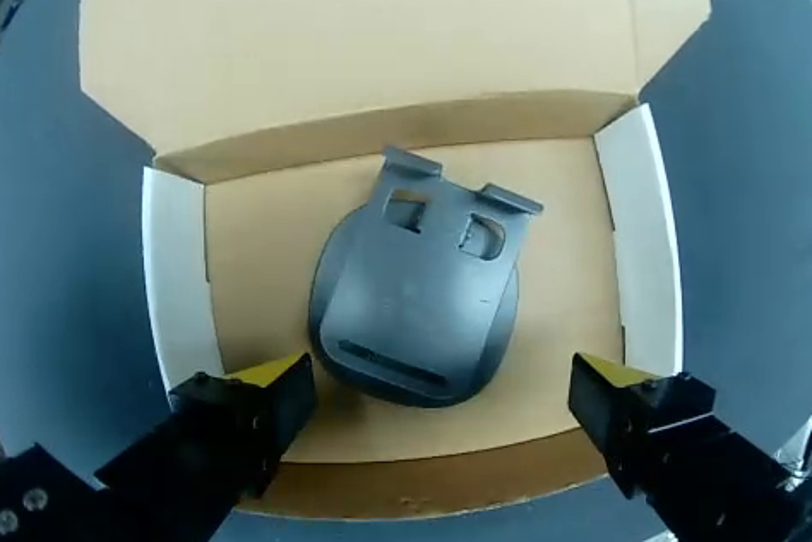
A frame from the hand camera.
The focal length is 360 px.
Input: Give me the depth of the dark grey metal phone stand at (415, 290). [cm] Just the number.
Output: 13
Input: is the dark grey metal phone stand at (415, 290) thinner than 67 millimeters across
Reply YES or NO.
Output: NO
